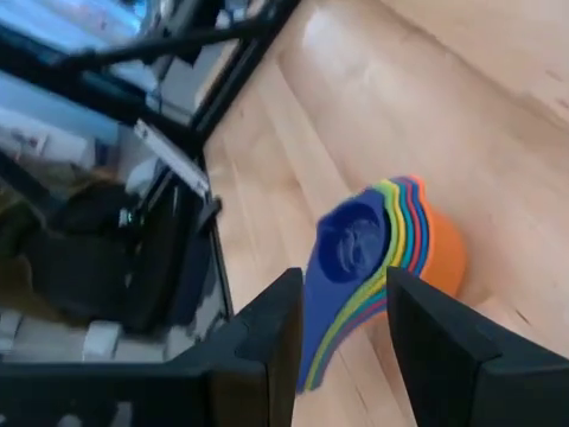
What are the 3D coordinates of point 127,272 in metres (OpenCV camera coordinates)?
(-0.617, 0.232, 1.557)

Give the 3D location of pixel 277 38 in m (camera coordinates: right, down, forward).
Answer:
(-0.009, -0.260, 0.574)

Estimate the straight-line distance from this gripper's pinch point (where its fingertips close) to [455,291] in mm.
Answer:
150

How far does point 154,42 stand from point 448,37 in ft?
1.323

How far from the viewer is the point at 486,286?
22.1cm

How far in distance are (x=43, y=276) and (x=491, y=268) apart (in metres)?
1.493

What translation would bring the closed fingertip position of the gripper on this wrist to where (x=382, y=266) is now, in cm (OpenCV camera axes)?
(3.4, 0.8, 9.3)

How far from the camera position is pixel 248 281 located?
0.427 m

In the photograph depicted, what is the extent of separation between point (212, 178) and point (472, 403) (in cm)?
55.9

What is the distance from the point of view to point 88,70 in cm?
54.0

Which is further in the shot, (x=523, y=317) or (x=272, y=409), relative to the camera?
(x=523, y=317)

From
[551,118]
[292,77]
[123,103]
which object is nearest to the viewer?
[551,118]

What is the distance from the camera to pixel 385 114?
1.109 feet

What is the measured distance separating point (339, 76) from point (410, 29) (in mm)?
91

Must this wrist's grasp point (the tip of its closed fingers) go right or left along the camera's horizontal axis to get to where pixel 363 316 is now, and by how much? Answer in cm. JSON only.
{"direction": "right", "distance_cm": 2.6}

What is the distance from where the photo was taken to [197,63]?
0.822m

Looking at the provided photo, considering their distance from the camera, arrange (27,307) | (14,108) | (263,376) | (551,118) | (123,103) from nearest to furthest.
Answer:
(263,376) → (551,118) → (123,103) → (27,307) → (14,108)

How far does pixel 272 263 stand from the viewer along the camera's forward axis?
402 mm

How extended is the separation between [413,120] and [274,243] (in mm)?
188

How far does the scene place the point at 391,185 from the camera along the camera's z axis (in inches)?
8.55

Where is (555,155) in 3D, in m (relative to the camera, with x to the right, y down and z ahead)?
(0.158, -0.034, 0.213)

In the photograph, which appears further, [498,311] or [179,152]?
[179,152]

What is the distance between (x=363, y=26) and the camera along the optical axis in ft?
1.340

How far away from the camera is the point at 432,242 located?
0.665 ft

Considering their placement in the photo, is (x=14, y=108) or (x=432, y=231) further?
(x=14, y=108)

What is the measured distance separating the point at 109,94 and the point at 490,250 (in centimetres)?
55.1

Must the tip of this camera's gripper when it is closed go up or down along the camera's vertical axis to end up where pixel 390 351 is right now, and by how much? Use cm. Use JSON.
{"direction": "down", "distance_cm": 7.6}
